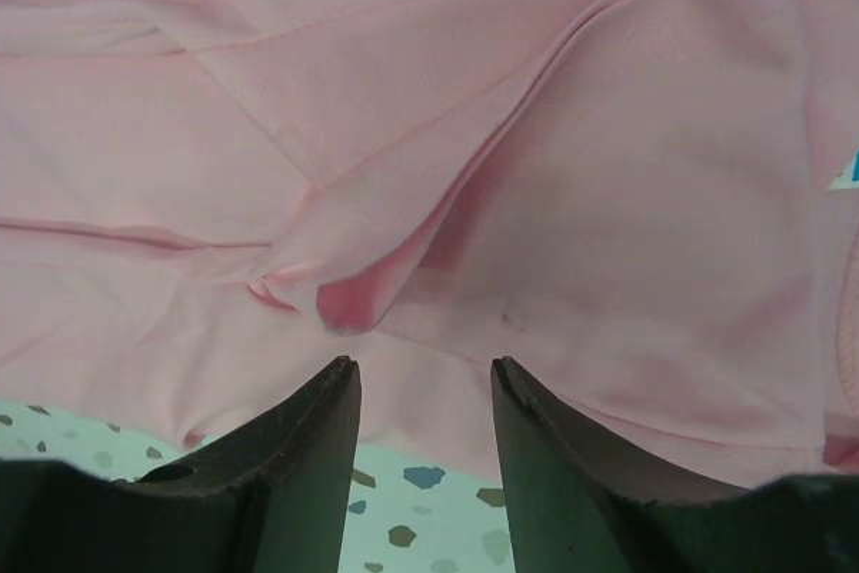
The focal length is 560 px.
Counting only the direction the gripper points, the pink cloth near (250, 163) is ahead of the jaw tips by 7.1 cm.
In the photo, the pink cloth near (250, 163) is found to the left of the gripper.
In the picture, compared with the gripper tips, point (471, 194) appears higher.
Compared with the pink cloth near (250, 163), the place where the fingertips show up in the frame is lower.
